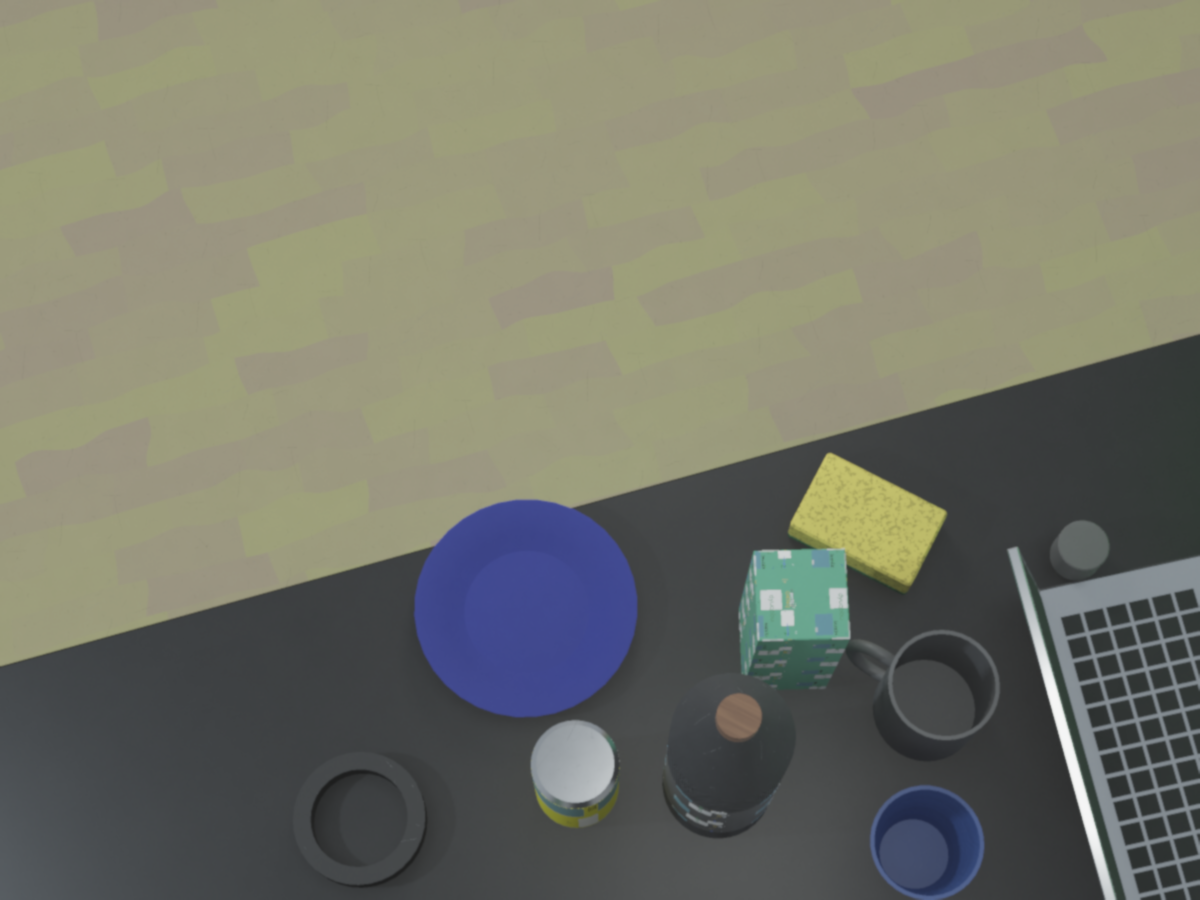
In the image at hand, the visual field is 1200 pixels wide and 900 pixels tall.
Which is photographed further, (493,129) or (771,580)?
(493,129)

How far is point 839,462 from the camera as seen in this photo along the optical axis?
1.85m

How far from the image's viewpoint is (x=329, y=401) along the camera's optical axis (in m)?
2.86

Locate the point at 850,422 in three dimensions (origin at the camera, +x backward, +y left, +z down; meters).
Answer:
(-2.851, -0.314, -0.034)

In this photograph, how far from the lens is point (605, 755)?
5.562 ft

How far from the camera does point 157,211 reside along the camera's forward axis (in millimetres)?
2935

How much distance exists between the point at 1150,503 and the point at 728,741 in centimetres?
52.8

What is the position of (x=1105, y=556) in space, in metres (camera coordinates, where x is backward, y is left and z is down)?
(-1.824, -0.405, 0.085)

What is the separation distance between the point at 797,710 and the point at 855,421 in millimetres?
1065

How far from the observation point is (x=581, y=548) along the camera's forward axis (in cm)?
185.4

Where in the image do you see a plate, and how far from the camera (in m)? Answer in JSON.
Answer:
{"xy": [525, 608], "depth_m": 1.848}

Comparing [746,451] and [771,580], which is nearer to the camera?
[771,580]

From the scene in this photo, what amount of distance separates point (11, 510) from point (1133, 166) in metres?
1.49

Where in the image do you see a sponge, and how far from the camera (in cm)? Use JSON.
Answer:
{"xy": [867, 523], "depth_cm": 183.4}

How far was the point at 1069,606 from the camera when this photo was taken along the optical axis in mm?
1839

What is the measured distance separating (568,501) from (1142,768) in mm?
1140

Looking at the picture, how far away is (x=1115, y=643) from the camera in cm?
183.0

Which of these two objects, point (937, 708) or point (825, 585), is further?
point (937, 708)

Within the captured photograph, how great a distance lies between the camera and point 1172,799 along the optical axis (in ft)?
5.88
